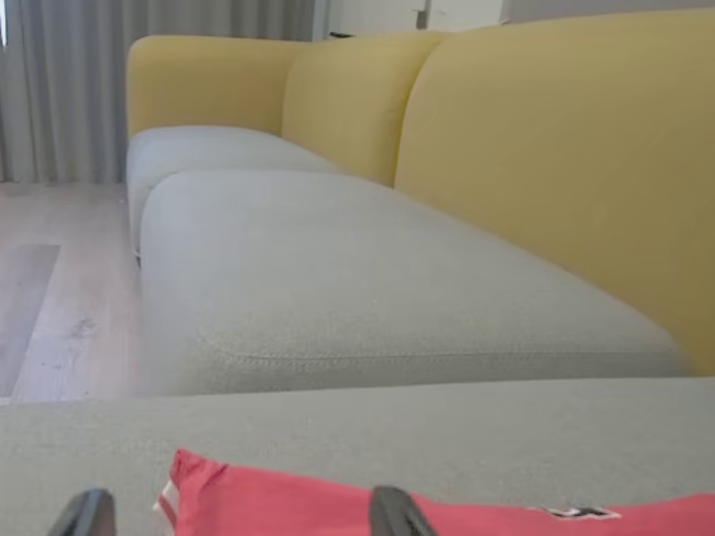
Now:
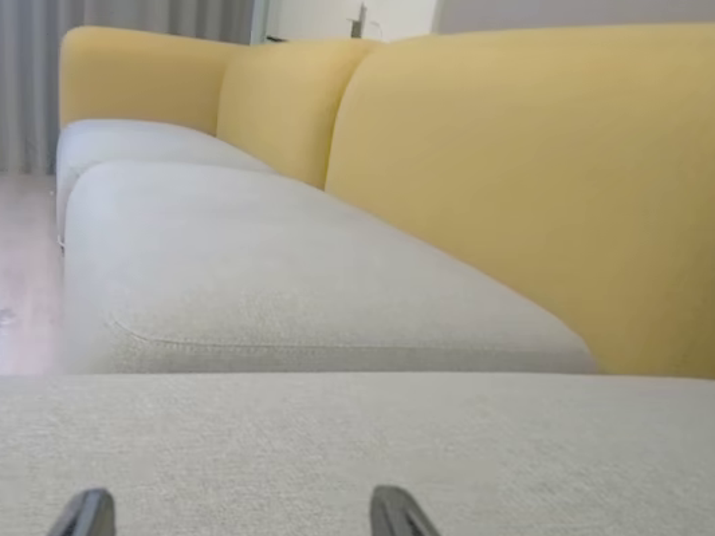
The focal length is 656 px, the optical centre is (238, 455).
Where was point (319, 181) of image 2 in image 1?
[388, 179]
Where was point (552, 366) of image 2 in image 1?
[639, 366]
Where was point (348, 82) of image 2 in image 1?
[415, 77]
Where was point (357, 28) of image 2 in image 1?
[423, 19]
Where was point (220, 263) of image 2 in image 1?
[299, 275]
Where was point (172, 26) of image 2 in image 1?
[235, 27]
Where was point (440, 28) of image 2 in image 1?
[510, 17]
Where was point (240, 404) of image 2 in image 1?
[334, 424]
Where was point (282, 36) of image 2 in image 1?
[345, 31]
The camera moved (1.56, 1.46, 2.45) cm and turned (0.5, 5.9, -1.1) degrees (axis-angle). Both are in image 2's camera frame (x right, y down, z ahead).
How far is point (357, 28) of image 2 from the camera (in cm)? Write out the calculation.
Match in image 1: (423, 19)
Lens distortion: too large to triangulate
Estimated depth ≈ 204.5 cm
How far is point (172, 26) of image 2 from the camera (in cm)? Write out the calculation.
Match in image 1: (235, 27)
Lens distortion: too large to triangulate
Estimated depth ≈ 310.6 cm
